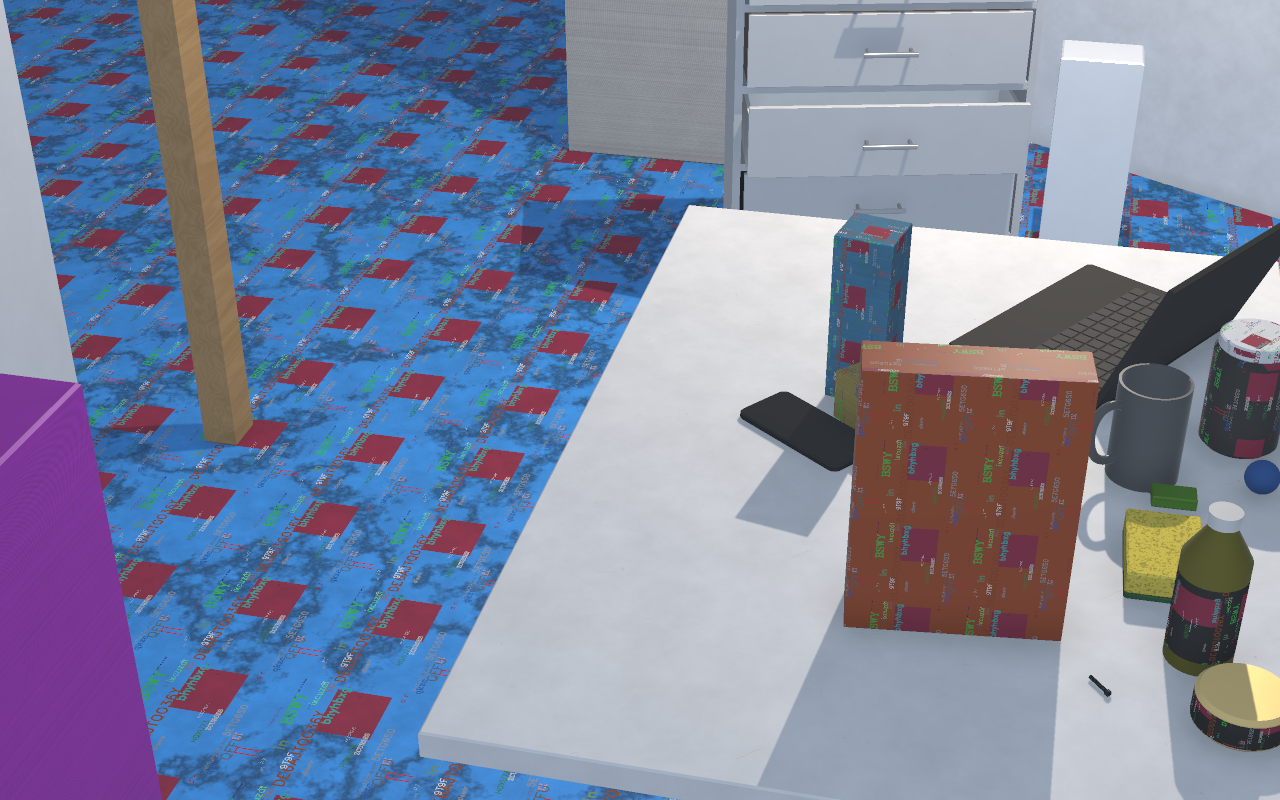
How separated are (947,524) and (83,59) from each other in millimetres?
4185

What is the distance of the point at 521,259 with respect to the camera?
402.4 cm

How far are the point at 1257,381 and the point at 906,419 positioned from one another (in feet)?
1.716

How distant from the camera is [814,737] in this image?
5.046 ft

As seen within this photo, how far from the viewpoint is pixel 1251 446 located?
1.900 m

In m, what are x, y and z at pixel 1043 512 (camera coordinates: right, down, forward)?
(0.360, 0.100, 1.578)

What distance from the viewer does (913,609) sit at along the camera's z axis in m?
1.649

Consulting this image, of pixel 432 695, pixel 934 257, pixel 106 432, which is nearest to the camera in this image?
pixel 934 257

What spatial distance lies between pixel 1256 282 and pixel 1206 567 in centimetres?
67.1

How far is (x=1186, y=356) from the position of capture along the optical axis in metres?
2.109

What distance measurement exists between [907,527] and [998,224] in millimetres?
2192

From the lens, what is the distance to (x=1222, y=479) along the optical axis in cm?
188.2

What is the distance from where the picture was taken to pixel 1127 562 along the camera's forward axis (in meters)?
1.706

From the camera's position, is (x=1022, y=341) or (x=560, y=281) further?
(x=560, y=281)

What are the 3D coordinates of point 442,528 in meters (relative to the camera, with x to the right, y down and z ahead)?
(-0.348, 0.227, 3.115)

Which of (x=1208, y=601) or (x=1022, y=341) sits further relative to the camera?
(x=1022, y=341)

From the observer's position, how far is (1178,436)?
183.3 cm
